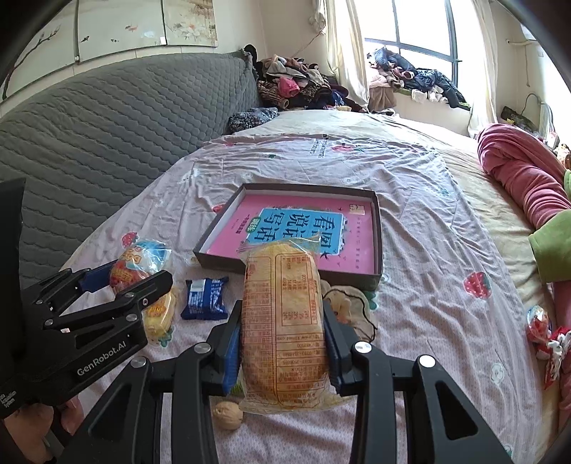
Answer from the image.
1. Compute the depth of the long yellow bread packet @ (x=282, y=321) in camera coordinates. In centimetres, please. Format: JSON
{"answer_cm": 9.3}
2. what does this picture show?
it shows a black gripper over a bed with wrapped food items and a tray on it.
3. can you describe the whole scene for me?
a black robotic gripper is reaching over a bed with a patterned sheet, where a dark-edged tray and several packaged items are laid out. the bed has a grey quilted headboard, and there are piles of clothes by the window at the far side. part of a person's hand shows at the lower left.
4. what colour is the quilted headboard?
the headboard is grey.
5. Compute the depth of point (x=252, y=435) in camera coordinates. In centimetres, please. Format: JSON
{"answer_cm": 16.6}
